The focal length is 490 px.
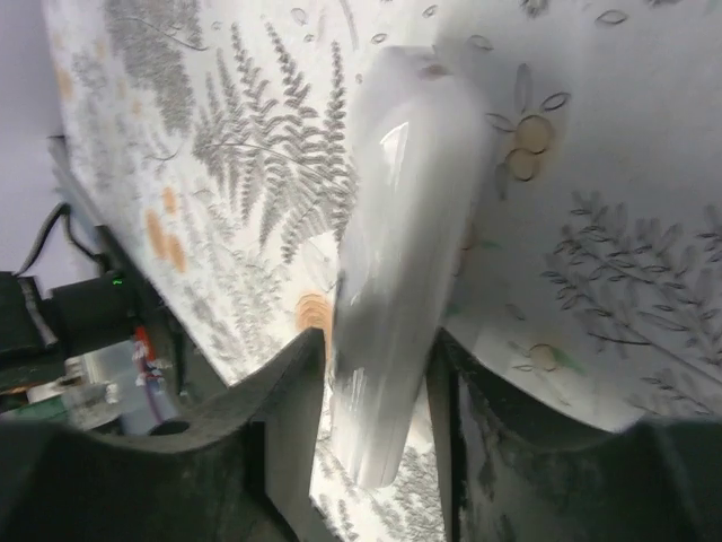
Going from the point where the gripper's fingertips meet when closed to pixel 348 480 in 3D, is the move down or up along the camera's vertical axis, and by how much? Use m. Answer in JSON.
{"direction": "down", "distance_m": 0.082}

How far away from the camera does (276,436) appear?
0.081 m

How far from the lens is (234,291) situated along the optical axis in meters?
0.286

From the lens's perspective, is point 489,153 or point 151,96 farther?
point 151,96

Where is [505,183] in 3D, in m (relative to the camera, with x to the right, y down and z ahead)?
(0.038, -0.023, 0.126)

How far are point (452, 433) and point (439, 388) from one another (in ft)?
0.072

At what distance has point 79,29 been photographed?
1.292ft

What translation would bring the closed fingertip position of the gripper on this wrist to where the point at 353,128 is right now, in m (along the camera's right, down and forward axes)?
(-0.007, -0.069, 0.018)

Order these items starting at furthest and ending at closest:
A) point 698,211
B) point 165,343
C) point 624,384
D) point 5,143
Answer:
1. point 5,143
2. point 165,343
3. point 624,384
4. point 698,211

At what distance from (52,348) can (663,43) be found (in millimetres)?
435

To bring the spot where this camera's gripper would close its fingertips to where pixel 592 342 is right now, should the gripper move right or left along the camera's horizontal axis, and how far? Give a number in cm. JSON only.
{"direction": "right", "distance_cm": 5.3}

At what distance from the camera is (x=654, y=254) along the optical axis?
0.102 meters

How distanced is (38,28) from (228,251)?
47.7 centimetres

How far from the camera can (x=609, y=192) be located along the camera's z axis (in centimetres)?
10.6

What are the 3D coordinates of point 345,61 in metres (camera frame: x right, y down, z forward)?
(-0.005, -0.069, 0.162)

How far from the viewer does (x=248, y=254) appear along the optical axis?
10.12 inches

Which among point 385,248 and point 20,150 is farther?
point 20,150

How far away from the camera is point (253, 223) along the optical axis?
0.243 metres

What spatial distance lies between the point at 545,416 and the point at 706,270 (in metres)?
0.050

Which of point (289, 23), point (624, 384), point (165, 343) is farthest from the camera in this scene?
point (165, 343)

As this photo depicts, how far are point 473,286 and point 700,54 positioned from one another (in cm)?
7.7

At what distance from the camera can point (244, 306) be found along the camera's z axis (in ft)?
0.918

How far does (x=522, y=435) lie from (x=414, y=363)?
62 millimetres

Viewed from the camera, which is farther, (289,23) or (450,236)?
(289,23)

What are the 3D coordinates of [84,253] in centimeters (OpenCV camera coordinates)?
(-31.6, -2.0, 56.5)

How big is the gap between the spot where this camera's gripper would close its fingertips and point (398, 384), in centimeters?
2.2

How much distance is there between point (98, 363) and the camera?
77.3cm
